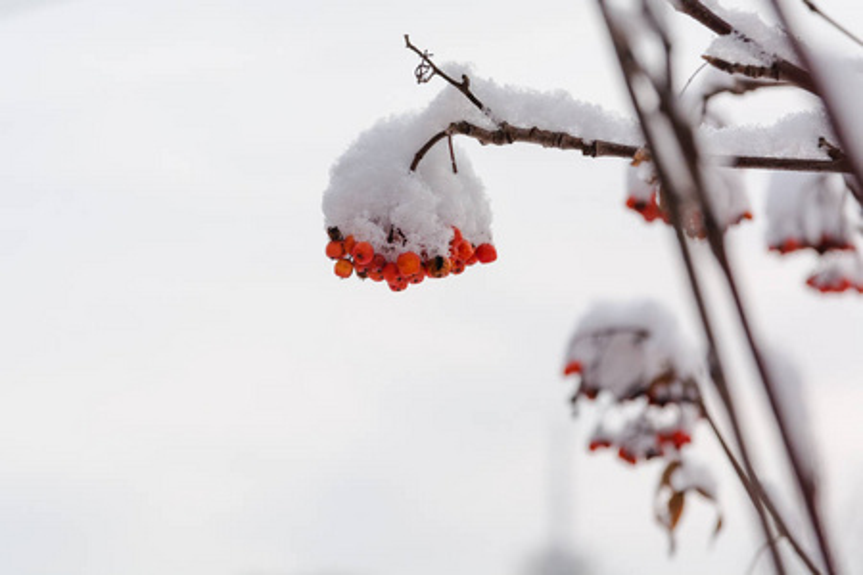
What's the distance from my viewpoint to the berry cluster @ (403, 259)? The estimated depth of the berry cluster @ (403, 259) from the camera is 627 mm.
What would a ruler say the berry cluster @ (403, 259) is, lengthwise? In the real world, the longest dimension of the berry cluster @ (403, 259) is about 77 mm.
